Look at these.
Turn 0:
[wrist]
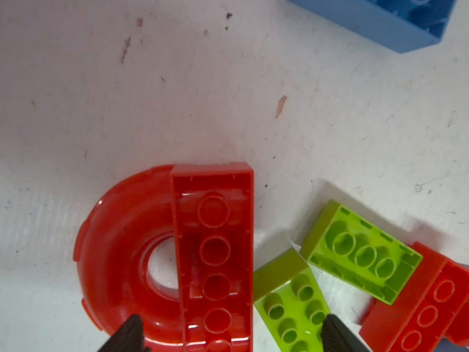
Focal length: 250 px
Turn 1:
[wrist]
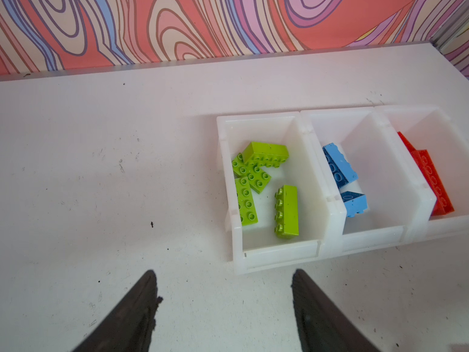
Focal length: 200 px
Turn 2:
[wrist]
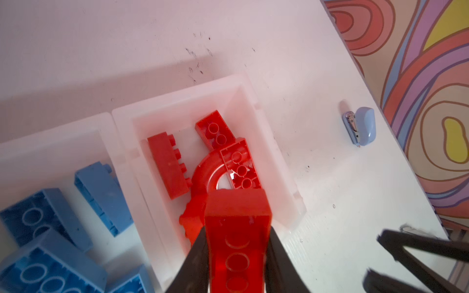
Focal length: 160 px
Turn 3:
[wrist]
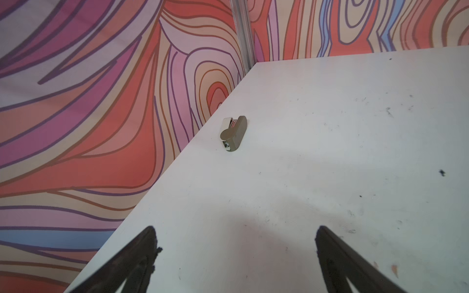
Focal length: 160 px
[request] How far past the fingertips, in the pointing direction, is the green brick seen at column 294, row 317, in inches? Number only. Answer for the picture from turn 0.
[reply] 0.9
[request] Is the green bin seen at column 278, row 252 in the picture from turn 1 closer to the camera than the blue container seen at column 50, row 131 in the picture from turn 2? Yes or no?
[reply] No.
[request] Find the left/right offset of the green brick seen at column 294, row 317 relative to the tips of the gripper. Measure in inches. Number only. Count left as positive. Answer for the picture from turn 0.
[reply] -1.3
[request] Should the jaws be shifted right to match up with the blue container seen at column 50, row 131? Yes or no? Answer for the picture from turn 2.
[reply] No.
